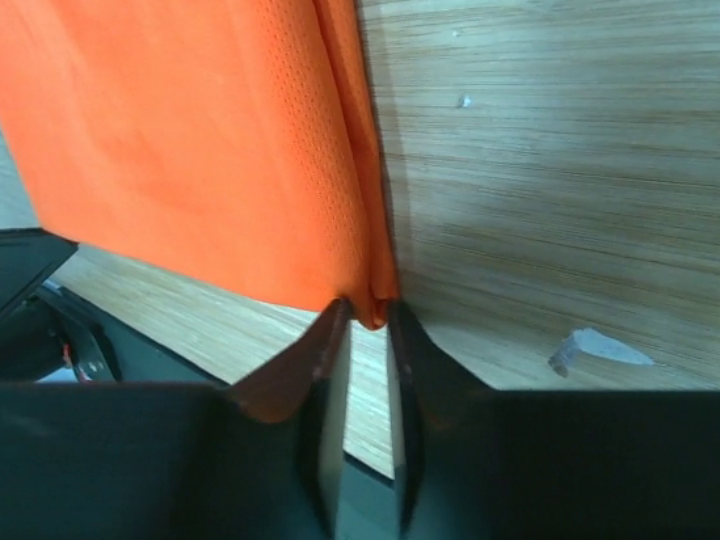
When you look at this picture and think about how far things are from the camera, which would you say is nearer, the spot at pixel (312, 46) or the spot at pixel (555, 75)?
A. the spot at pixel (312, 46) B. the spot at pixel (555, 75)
B. the spot at pixel (555, 75)

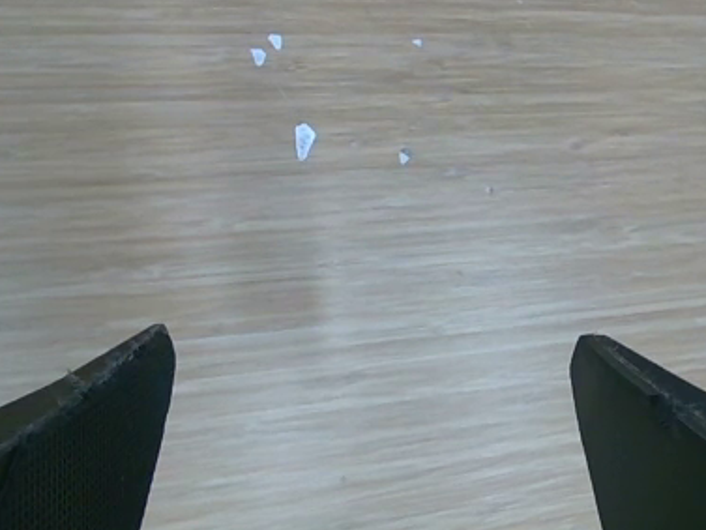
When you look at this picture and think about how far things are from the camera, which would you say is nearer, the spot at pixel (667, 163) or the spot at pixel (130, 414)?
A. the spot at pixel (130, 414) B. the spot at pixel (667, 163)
A. the spot at pixel (130, 414)

